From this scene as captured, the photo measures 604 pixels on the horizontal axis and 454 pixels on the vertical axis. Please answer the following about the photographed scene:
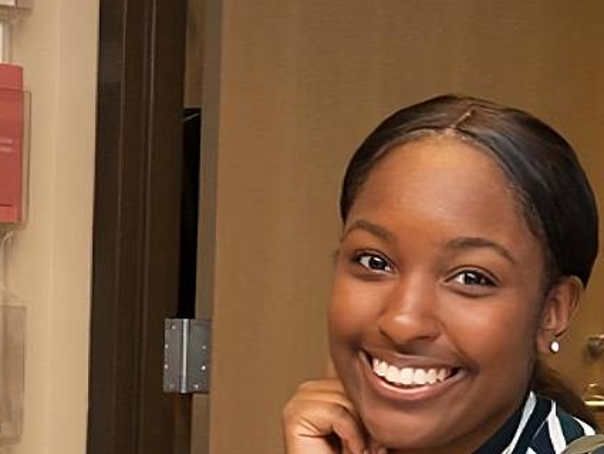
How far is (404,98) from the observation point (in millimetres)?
4017

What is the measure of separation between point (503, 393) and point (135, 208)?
2188 mm

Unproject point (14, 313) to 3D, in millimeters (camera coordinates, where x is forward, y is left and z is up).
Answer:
(3430, 379, -115)

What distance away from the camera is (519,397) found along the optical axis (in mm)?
1384

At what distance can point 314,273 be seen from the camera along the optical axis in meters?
3.96

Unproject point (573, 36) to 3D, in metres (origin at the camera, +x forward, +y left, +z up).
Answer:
(4.31, -0.47, 0.33)

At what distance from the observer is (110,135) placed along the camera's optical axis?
3.51 metres

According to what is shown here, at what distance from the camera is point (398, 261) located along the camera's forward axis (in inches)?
53.4

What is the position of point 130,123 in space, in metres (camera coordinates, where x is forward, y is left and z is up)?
(3.51, 0.23, 0.14)

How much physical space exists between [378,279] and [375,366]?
0.05 meters

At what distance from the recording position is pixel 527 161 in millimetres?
1363

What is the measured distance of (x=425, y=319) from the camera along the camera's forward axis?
4.39 ft

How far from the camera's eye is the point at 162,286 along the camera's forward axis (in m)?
3.57

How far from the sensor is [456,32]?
409 centimetres
